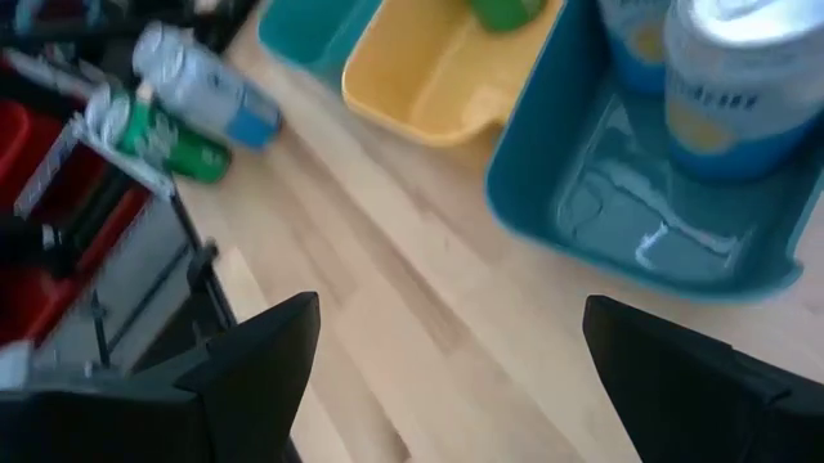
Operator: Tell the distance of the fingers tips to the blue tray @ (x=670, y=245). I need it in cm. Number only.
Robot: 19.8
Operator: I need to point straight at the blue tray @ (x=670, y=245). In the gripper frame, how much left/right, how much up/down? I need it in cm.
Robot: right by 14.2 and down by 3.6
